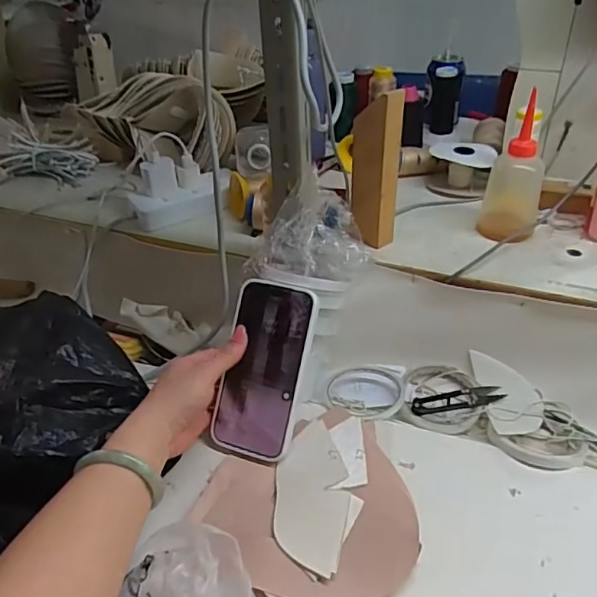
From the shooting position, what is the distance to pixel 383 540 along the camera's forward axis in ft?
1.460

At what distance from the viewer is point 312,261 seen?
542mm

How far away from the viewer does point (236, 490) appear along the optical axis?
0.500 m

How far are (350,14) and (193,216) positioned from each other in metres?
1.731

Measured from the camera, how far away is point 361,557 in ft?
1.429

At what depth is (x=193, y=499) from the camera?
0.497 meters

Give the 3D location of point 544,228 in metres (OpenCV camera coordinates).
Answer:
(0.304, -0.087, 0.681)

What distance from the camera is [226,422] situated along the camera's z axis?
538 mm

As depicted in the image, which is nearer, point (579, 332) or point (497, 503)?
point (497, 503)

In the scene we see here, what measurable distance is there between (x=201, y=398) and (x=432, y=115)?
679 millimetres

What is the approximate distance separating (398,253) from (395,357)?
0.123 m

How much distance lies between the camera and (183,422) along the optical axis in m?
0.467

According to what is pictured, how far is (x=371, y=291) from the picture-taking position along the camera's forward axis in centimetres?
63.3

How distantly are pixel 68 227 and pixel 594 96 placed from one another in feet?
2.370

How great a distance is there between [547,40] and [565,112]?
3.60 inches

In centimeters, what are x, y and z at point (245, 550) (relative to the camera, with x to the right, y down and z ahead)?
(-4.3, 20.3, 44.4)

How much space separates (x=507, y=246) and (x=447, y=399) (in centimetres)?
19.5

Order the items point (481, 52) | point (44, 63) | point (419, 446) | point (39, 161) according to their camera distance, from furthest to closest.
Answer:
1. point (481, 52)
2. point (44, 63)
3. point (39, 161)
4. point (419, 446)

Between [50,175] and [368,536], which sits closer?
[368,536]

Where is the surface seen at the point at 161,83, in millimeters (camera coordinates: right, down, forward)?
(-224, -351, 898)

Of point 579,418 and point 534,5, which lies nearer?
point 579,418

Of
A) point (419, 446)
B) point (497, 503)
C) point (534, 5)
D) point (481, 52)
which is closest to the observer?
point (497, 503)

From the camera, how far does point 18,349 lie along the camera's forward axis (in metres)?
0.548
